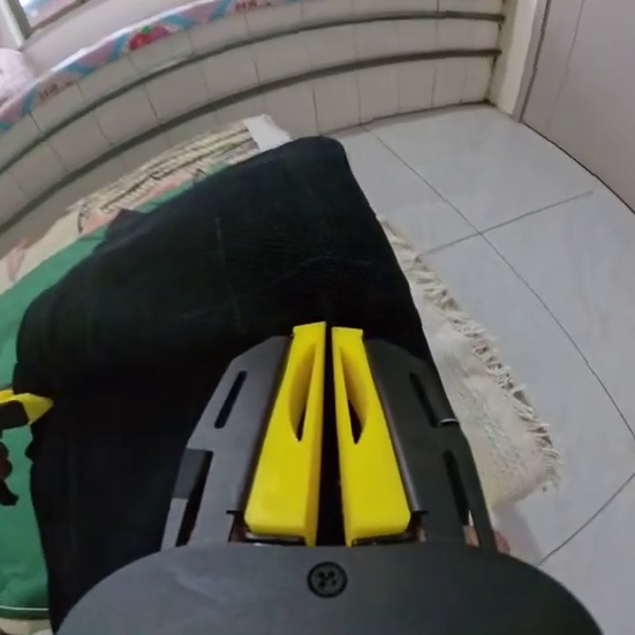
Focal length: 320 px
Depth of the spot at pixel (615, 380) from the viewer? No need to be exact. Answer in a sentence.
Relative to the camera, the spot at pixel (615, 380) sits at a depth of 83cm.
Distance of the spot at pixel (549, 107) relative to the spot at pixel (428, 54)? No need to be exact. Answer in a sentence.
In the real scene, the spot at pixel (428, 54) and the spot at pixel (549, 107) are separated by 75cm, point to point.
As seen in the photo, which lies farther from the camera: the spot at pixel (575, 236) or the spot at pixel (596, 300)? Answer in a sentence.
Between the spot at pixel (575, 236) and the spot at pixel (596, 300), the greater distance from the camera belongs to the spot at pixel (575, 236).
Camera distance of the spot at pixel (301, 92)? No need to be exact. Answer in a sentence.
The spot at pixel (301, 92) is at a depth of 137cm.
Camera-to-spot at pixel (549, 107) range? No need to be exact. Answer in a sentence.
The spot at pixel (549, 107) has a depth from the camera of 133cm.
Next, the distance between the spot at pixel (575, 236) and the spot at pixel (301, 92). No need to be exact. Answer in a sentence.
The distance of the spot at pixel (575, 236) from the spot at pixel (301, 92) is about 145cm.
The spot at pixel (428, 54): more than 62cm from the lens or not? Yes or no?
Yes
